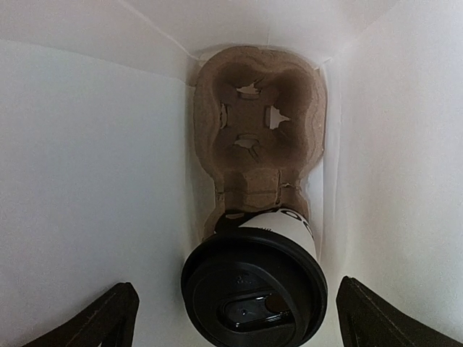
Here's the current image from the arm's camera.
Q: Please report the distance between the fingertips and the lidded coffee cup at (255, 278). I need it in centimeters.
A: Something like 1.6 centimeters.
